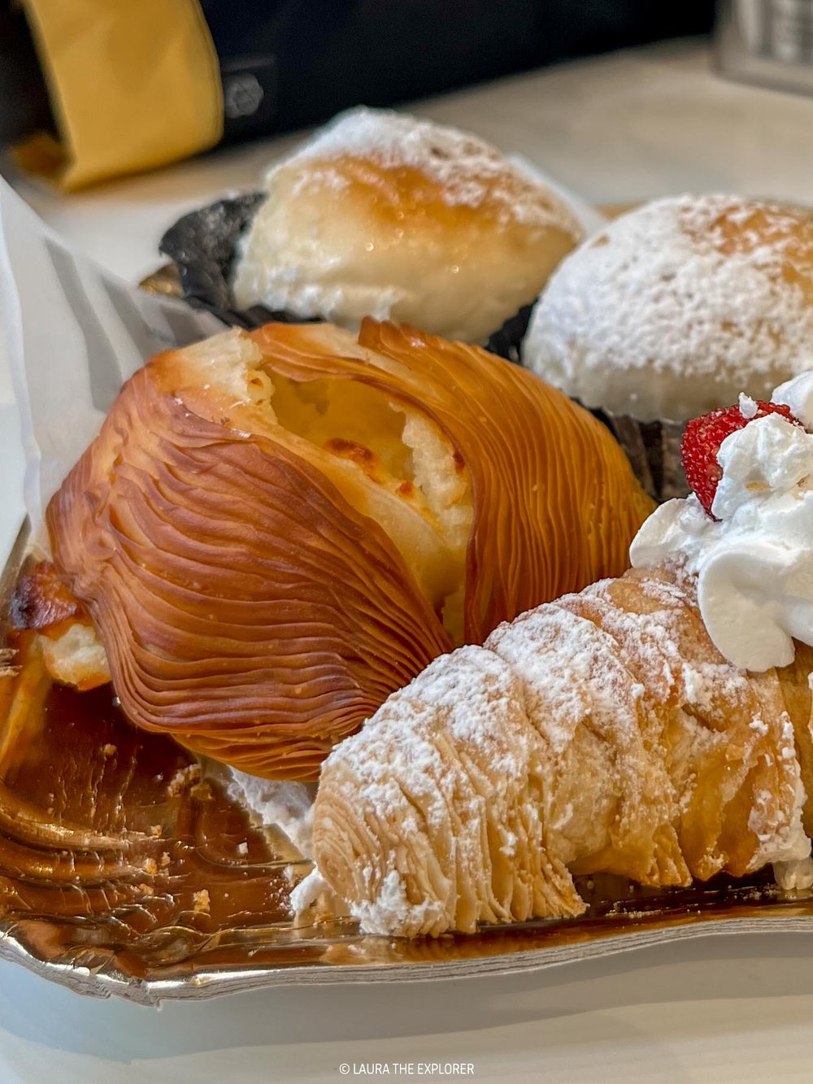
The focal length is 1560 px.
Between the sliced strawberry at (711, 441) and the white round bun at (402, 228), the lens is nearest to the sliced strawberry.
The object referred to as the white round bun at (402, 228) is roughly 7 cm long.
